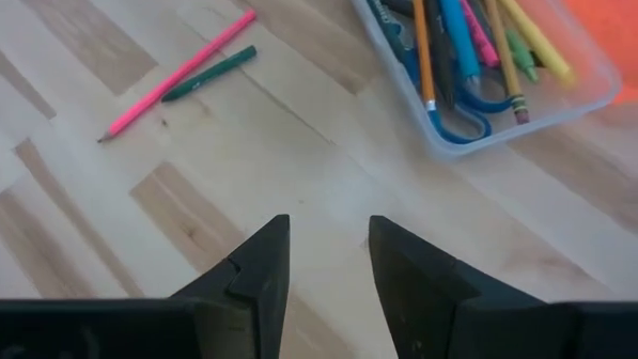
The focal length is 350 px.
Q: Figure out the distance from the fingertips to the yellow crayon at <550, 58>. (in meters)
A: About 0.247 meters.
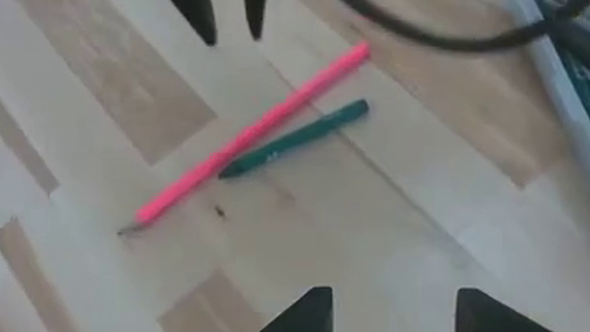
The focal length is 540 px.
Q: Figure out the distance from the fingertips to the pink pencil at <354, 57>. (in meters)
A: About 0.229 meters.
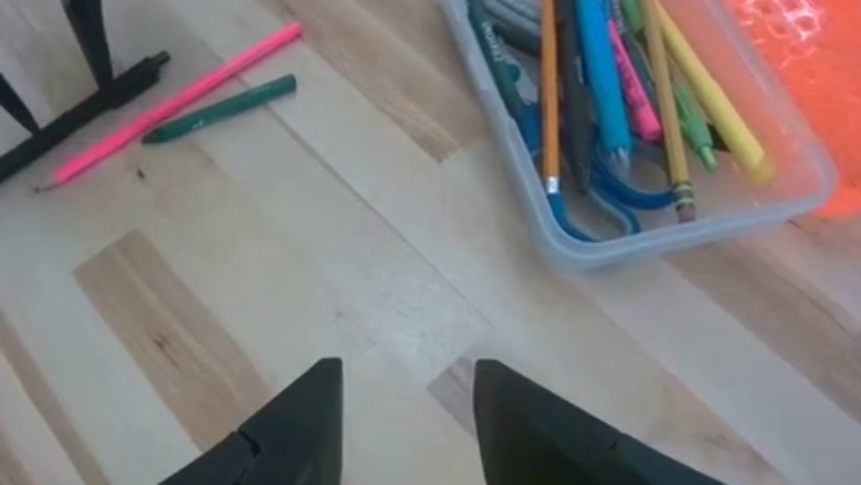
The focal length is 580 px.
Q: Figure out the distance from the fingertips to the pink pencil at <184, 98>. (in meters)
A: About 0.259 meters.
